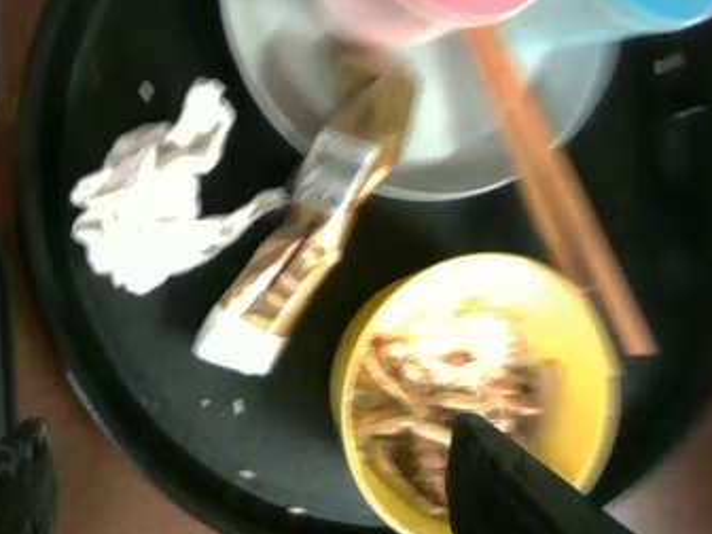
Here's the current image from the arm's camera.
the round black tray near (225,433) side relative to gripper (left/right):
Left.
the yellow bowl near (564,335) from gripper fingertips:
10 inches.
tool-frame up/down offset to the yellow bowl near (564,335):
4 inches down.
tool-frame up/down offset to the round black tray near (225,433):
6 inches down.
